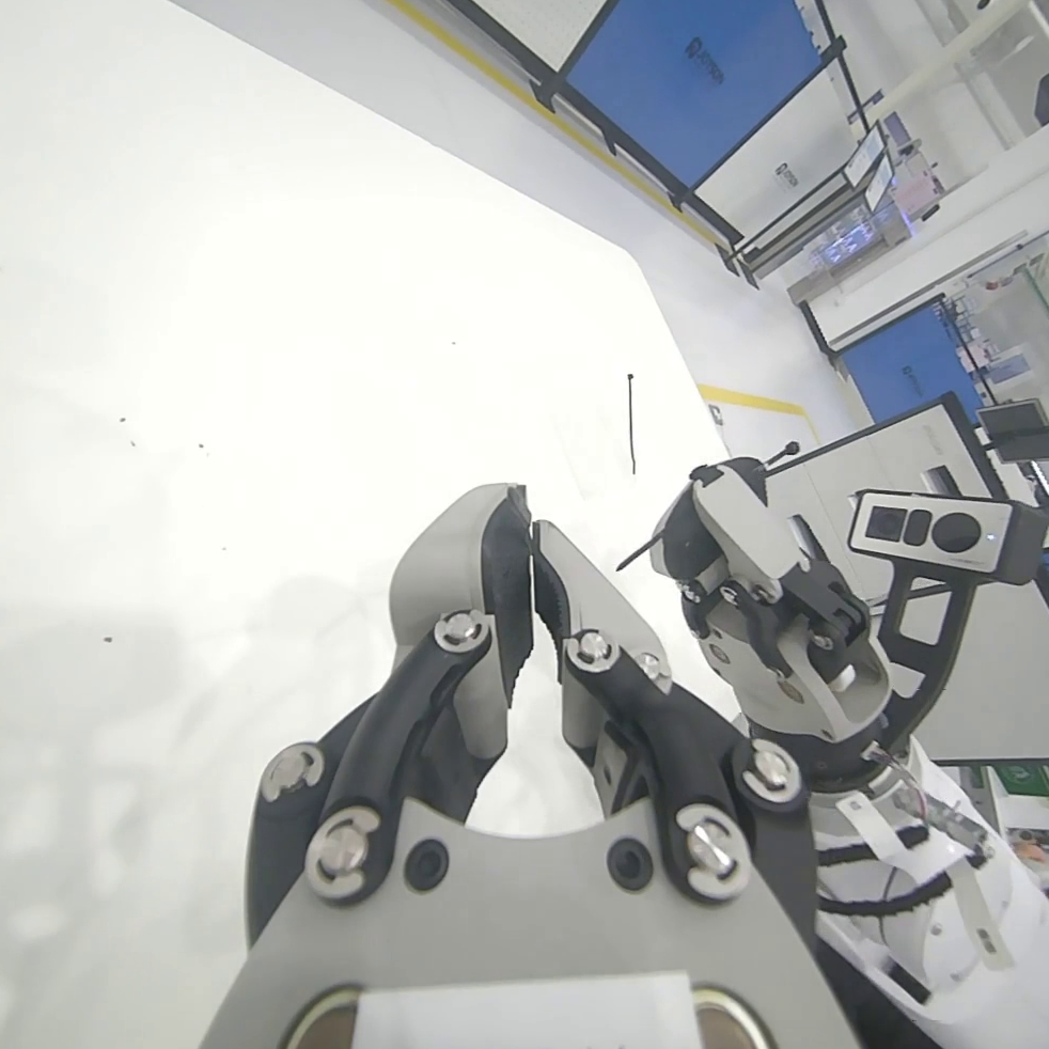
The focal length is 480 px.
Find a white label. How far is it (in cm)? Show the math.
Position in the image: (600, 1013)
Edges: (357, 1013), (693, 1013)
Apparent size = 693 − 357 = 336 px
Physical size ≈ 3.5 cm
Distance = focal length × physical size ÷ apparent size = 480 × 3.5 ÷ 336 = 5.0 cm
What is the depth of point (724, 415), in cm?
206.2
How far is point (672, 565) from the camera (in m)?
0.20
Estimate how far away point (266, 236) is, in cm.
28.8
